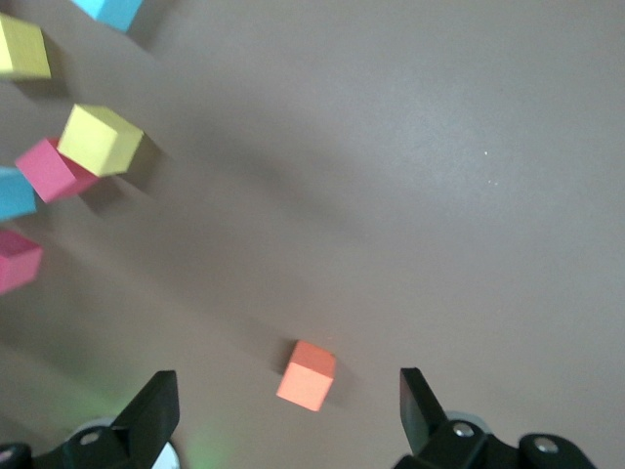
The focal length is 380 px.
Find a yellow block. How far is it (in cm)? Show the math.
Location: (22, 49)
Edges: (25, 21), (25, 78)
Apparent span = 78 − 21 = 57 px
True span ≈ 6.6 cm
Distance = focal length × true span / apparent span = 380 × 6.6 / 57 = 44.0 cm
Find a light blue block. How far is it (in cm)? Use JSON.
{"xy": [16, 190], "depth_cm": 52.0}
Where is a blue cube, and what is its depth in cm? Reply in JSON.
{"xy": [120, 20], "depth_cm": 45.2}
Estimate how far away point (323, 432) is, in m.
0.600
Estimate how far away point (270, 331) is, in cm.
56.4
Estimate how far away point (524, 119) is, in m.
0.449
